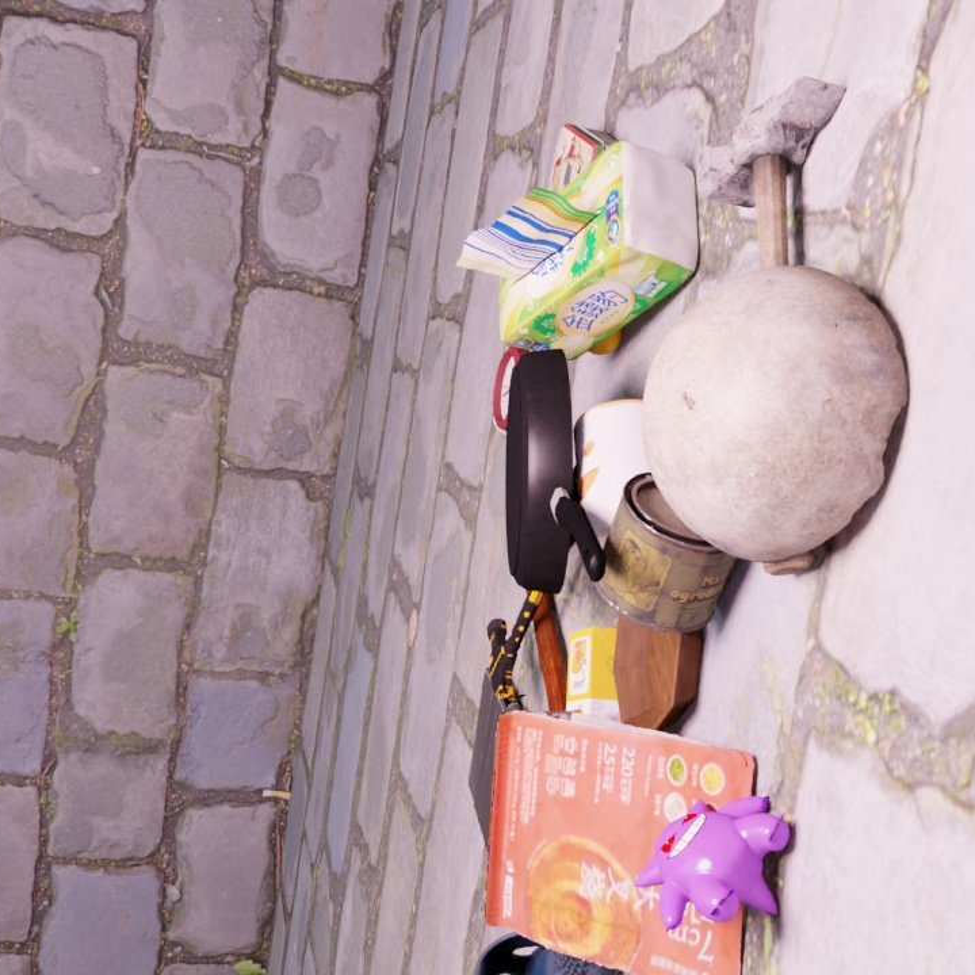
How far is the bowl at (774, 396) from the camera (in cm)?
72.7
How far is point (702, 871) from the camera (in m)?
0.73
